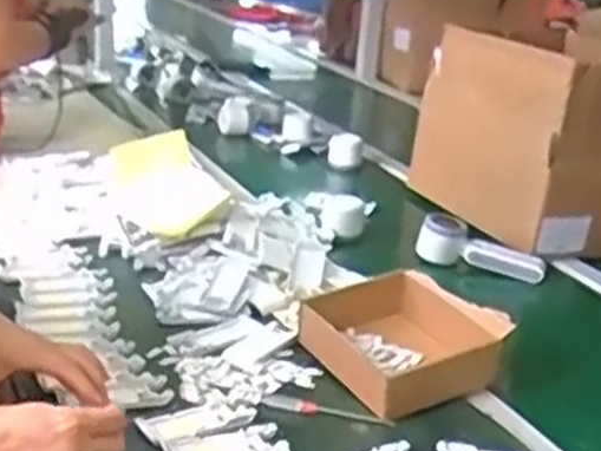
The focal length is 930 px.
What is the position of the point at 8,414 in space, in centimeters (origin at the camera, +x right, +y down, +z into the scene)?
(-20.6, 13.4, 64.0)

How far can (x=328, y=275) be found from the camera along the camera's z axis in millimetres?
1095

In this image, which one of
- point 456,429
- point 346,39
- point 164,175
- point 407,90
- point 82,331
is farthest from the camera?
point 346,39

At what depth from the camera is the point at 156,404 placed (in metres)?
0.846

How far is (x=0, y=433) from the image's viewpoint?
0.633 meters

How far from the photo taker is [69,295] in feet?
3.379

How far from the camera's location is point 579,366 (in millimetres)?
1203

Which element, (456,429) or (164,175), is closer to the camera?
(456,429)

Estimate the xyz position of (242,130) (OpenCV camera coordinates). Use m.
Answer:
(-0.110, -0.179, 1.758)

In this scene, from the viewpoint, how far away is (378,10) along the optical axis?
234.0 cm

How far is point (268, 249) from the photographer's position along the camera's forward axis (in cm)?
110.4

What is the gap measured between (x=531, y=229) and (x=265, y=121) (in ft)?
2.310

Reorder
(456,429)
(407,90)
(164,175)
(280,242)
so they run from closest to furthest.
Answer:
(456,429) → (280,242) → (164,175) → (407,90)

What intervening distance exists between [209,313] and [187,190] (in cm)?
29.7

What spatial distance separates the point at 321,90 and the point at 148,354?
166.3 cm

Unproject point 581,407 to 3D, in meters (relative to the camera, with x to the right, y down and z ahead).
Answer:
(0.365, 0.237, 1.207)

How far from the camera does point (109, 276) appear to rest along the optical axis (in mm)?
1086

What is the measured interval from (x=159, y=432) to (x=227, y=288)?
287mm

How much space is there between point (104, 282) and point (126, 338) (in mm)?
155

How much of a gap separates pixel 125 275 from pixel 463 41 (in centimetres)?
60.0

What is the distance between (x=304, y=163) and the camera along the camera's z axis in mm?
1684

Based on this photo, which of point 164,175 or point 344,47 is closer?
point 164,175

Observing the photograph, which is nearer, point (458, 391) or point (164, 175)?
point (458, 391)
